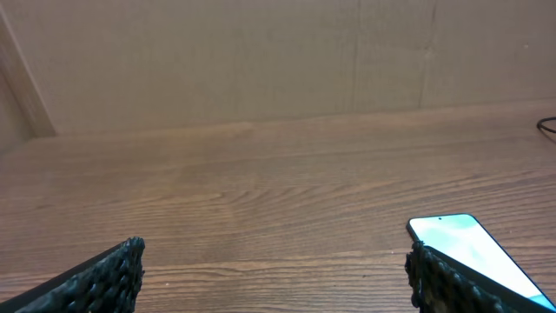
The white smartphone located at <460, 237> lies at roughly 29.1 cm from the camera.
